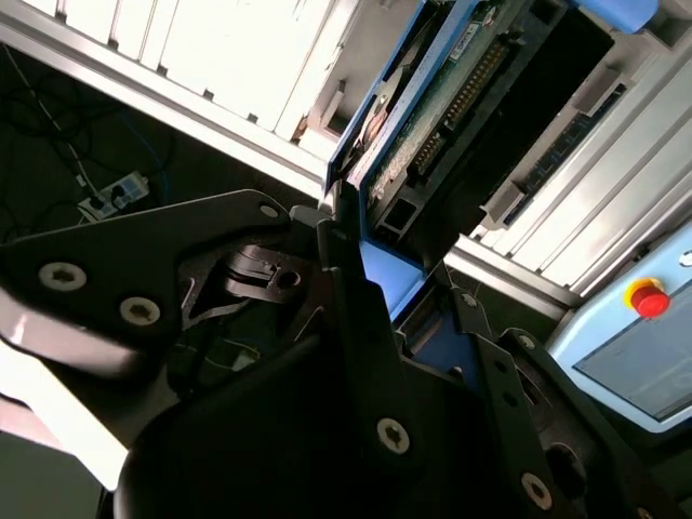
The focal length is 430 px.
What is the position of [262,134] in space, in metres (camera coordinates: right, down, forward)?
(-0.072, -0.107, 0.371)

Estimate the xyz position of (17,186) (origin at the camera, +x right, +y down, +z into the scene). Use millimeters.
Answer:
(-993, -215, 1285)

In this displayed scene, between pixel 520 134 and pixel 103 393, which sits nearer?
pixel 103 393

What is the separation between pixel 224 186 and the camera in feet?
4.230

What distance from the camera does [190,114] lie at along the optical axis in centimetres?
36.4

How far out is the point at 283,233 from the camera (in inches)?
4.37

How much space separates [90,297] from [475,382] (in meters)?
0.075

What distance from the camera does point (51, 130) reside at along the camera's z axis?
1202mm

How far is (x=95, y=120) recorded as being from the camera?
1.189 m

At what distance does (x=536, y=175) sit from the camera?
1.192ft

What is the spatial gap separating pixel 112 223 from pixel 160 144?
128.3 cm

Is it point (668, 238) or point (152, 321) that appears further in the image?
point (668, 238)

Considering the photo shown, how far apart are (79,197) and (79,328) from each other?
58.17 inches

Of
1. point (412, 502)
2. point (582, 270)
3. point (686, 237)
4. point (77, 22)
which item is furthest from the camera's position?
point (582, 270)

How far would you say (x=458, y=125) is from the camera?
0.116 metres

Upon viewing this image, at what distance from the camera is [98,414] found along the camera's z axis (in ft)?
0.200

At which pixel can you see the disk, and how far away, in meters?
(448,92), 0.119 meters

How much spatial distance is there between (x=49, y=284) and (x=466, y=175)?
100 mm

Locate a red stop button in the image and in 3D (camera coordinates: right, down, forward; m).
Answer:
[647, 297], at (0.278, 0.037, 0.390)
